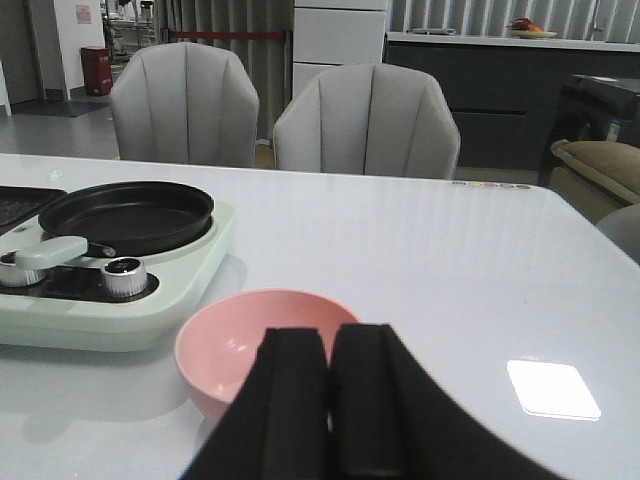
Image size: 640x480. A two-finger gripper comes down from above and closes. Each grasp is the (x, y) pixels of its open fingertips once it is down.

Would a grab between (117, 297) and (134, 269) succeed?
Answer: Yes

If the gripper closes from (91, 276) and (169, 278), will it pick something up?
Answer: Yes

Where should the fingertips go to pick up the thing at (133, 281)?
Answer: [[74, 287], [174, 275]]

